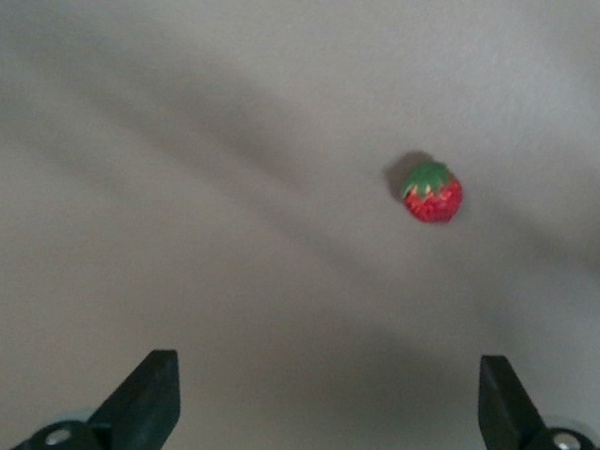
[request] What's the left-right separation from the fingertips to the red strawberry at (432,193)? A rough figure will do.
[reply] The lateral offset of the red strawberry at (432,193) from the gripper fingertips is 0.05 m right.
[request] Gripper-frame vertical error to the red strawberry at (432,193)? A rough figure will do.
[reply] The TCP, moving up or down in the tool frame to center on the red strawberry at (432,193), needs to go 0.05 m up.
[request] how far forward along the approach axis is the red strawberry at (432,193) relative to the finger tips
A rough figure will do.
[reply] The gripper's remaining advance to be level with the red strawberry at (432,193) is 0.11 m.
